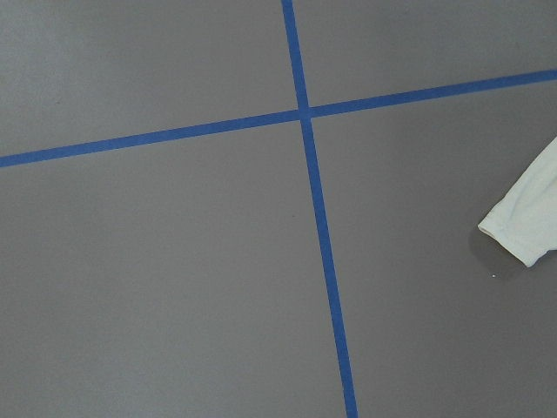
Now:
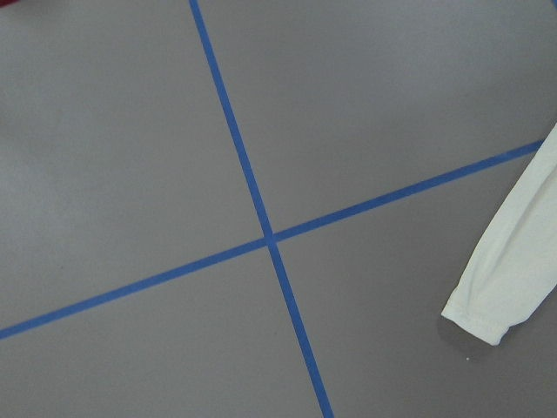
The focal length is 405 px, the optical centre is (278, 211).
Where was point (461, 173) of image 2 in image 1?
[535, 77]
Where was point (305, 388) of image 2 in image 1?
[315, 278]
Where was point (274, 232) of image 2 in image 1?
[310, 105]
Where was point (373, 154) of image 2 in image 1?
[441, 36]
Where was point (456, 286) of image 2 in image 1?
[501, 199]
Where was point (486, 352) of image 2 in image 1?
[515, 272]
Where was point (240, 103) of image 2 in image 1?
out of view
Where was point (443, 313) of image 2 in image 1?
[480, 225]
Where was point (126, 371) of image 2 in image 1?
[123, 228]
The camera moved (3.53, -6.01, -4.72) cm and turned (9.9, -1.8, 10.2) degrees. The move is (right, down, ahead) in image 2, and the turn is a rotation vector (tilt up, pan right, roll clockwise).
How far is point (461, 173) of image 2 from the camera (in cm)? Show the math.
In image 1: (535, 77)
Lens distortion: small
With the camera's turn undone = (535, 77) rotated by (-9.9, 1.8, -10.2) degrees = (519, 107)
Shift in y = 107 - 173 = -66 px
Pixels from centre = 107 - 211 = -104 px
Depth = (focal length * move down - pixels from centre * move ahead) / shift = (405 * (-6.01) - (-104) * (-4.72)) / (-66) = (-2434.05 - 490.88) / (-66) = -2924.93 / (-66) = 44.3 cm
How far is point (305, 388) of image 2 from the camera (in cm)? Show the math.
In image 1: (315, 278)
Lens distortion: small
With the camera's turn undone = (315, 278) rotated by (-9.9, 1.8, -10.2) degrees = (348, 343)
Shift in y = 343 - 388 = -45 px
Pixels from centre = 343 - 211 = 132 px
Depth = (focal length * move down - pixels from centre * move ahead) / shift = (405 * (-6.01) - 132 * (-4.72)) / (-45) = (-2434.05 - (-623.04)) / (-45) = -1811.01 / (-45) = 40.2 cm
